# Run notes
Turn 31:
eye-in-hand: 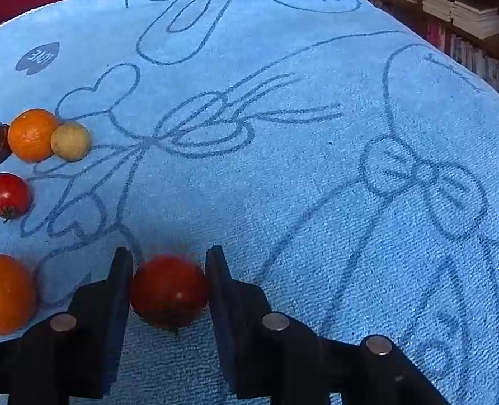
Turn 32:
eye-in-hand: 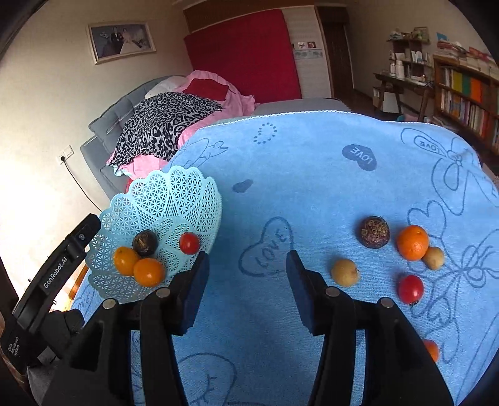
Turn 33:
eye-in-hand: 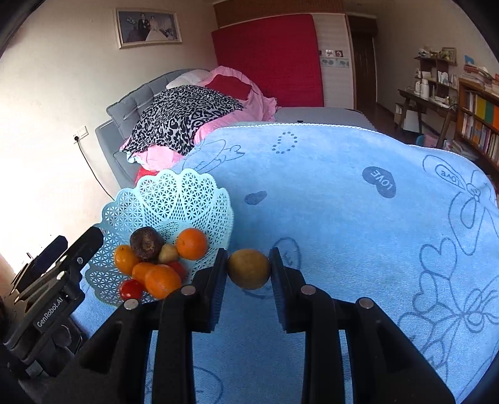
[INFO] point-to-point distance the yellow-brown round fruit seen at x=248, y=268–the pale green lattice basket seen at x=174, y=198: 21.8 cm
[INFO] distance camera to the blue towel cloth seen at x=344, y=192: 26.7 cm
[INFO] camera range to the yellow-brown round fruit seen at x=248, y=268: 10.5 cm
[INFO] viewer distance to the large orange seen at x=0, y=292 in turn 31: 11.3 cm
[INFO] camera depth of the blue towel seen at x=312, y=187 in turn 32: 26.4 cm
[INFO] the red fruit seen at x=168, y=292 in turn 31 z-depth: 10.6 cm
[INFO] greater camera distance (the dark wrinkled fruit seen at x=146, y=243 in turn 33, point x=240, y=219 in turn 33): point x=240, y=219 in turn 33
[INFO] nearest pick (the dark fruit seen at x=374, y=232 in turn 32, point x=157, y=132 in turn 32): the dark fruit seen at x=374, y=232 in turn 32
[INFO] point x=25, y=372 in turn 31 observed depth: 5.4 cm
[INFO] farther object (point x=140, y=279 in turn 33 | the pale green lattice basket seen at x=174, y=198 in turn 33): the pale green lattice basket seen at x=174, y=198 in turn 33
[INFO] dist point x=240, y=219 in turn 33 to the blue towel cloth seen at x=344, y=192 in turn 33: 16.1 cm
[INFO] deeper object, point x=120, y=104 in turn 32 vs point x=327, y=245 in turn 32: point x=120, y=104 in turn 32
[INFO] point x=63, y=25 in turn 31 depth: 36.4 cm
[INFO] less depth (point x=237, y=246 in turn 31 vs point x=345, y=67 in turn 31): point x=237, y=246 in turn 31
